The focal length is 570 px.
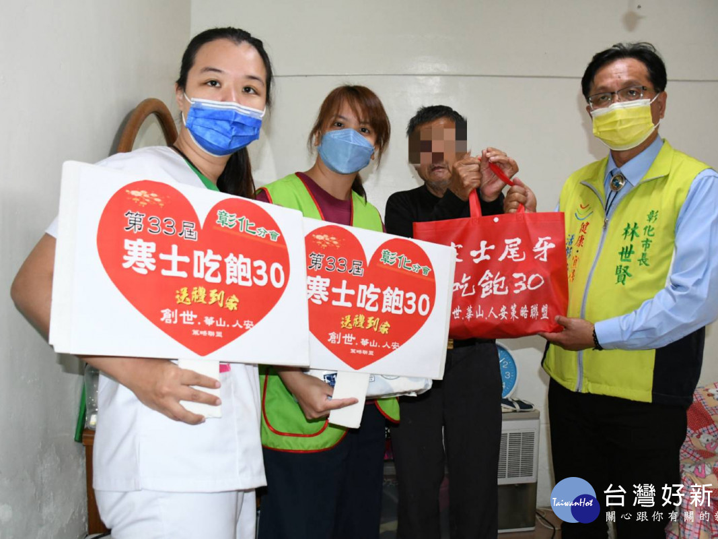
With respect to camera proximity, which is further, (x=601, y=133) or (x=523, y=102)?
(x=523, y=102)

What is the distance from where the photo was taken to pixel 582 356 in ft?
5.97

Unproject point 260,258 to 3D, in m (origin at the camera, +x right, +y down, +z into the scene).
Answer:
(-0.19, -0.02, 1.09)

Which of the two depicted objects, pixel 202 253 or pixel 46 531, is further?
pixel 46 531

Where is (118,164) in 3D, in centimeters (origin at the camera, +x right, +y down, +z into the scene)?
(-46, -20, 108)

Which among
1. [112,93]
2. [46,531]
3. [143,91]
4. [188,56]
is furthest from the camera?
[143,91]

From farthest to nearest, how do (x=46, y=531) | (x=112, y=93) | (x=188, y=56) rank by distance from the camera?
(x=112, y=93) → (x=46, y=531) → (x=188, y=56)

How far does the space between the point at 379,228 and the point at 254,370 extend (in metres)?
0.69

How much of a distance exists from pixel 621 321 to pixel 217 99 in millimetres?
1271

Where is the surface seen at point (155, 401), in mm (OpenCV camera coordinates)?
(-356, 231, 991)

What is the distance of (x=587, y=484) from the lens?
1850 mm

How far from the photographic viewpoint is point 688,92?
3.34 m

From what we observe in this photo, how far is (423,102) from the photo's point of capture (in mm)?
3294

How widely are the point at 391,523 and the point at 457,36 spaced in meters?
2.61

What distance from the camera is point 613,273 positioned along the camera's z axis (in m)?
1.75

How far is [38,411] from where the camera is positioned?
1541 mm

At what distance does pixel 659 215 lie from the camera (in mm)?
1690

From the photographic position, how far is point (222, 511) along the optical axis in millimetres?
1074

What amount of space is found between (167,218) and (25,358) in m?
0.78

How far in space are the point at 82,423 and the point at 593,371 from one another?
1.61m

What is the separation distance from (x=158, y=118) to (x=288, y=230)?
1.58m

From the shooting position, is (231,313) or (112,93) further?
(112,93)

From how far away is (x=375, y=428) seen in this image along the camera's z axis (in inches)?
64.1
